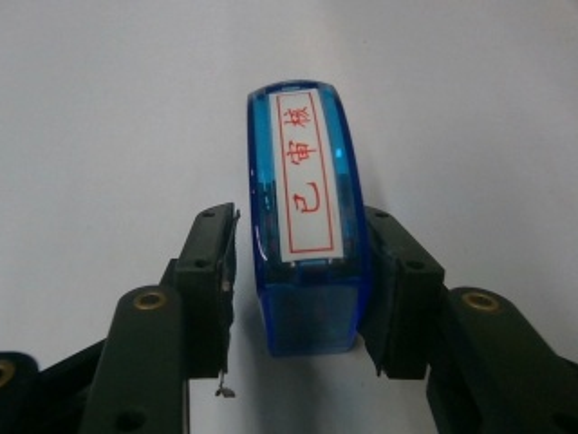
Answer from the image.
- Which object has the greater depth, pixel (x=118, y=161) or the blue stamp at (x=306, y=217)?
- pixel (x=118, y=161)
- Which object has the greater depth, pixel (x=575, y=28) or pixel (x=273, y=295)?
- pixel (x=575, y=28)
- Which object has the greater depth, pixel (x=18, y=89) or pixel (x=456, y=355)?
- pixel (x=18, y=89)
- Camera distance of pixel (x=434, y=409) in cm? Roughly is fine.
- 7 centimetres
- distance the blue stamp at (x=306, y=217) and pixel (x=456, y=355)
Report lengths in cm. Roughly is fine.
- 3 centimetres
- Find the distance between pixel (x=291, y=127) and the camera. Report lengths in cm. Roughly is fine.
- 8 centimetres
